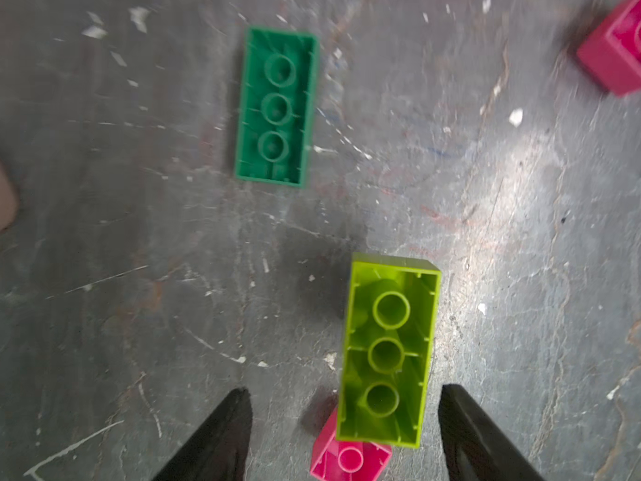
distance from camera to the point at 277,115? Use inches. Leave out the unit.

5.8

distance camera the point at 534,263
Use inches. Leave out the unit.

6.4

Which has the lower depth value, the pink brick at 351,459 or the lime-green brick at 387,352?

lime-green brick

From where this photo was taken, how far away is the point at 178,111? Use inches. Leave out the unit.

6.6

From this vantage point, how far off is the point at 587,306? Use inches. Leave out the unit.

6.4

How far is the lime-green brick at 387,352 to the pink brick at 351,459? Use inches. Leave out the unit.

3.2

